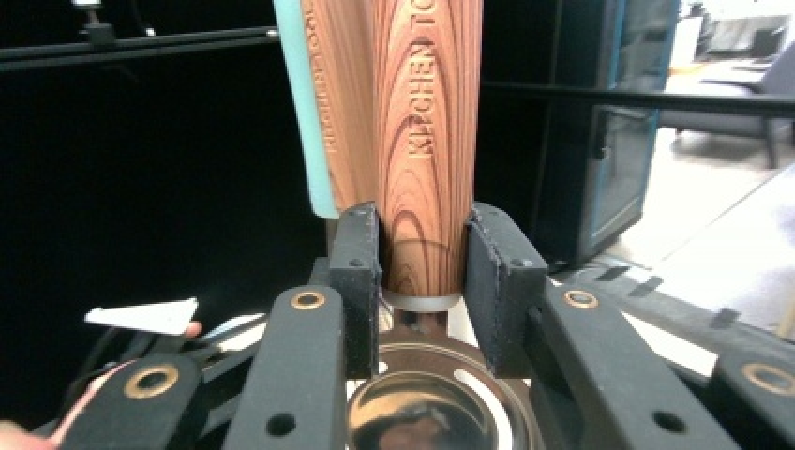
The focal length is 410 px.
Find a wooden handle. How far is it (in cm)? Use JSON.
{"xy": [426, 30], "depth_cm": 8.7}
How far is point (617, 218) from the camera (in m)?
1.952
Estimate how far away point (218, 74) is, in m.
1.037
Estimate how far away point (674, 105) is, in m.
0.952
